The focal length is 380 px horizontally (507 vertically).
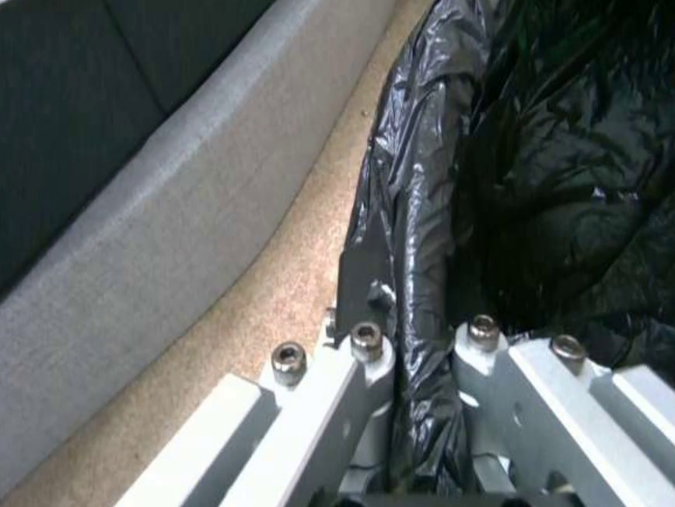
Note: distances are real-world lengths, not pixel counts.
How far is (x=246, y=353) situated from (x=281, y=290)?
0.072 meters

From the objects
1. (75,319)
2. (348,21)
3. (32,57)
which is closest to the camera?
(32,57)

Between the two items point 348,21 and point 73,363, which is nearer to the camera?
point 73,363

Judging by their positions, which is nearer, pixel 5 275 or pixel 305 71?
pixel 5 275

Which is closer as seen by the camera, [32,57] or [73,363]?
[32,57]

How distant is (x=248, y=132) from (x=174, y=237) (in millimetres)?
115

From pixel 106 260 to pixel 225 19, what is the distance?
0.214 m

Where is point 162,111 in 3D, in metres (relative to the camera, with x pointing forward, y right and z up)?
(0.361, -0.166, 0.101)

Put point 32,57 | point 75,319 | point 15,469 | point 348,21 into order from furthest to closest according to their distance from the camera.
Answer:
point 348,21 > point 15,469 > point 75,319 > point 32,57

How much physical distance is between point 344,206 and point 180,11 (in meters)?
0.271

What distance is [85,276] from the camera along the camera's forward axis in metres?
0.343

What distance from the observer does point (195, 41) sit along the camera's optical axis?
367mm

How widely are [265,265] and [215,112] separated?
0.179 meters

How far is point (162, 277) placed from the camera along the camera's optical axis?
0.412 m

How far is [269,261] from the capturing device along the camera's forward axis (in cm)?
51.6

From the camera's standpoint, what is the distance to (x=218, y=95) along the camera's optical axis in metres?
0.388

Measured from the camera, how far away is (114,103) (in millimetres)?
319

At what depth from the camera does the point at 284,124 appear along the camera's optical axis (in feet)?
1.549

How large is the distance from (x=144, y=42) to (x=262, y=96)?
12.7cm

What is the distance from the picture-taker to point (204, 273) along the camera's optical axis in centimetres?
45.9

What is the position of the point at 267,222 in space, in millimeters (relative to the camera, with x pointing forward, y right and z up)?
(512, -94, 31)

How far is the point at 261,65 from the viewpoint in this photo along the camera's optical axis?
0.409 meters

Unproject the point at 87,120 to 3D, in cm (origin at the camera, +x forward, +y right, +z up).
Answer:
(30.5, -20.1, 8.0)
